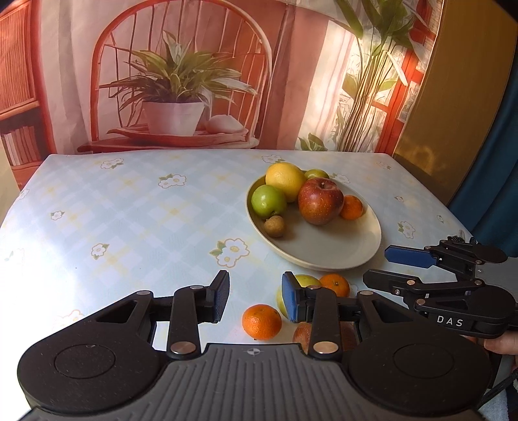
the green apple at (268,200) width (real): 0.043 meters
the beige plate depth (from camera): 0.309 meters
